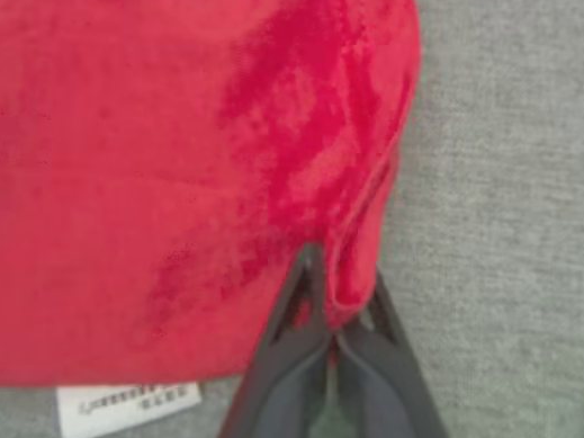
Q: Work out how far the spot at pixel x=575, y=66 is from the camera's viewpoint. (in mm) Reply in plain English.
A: Looks like 117 mm.
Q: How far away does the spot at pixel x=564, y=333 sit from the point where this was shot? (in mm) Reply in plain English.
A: I'd say 95 mm.
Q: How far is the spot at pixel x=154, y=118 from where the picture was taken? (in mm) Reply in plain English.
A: Depth: 105 mm.
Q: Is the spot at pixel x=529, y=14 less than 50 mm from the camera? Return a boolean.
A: false
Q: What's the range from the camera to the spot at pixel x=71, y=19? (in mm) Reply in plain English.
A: I'd estimate 111 mm.
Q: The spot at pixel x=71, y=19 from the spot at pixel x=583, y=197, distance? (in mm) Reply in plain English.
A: Approximately 105 mm.
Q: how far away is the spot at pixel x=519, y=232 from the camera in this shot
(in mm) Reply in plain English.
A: Its depth is about 103 mm.
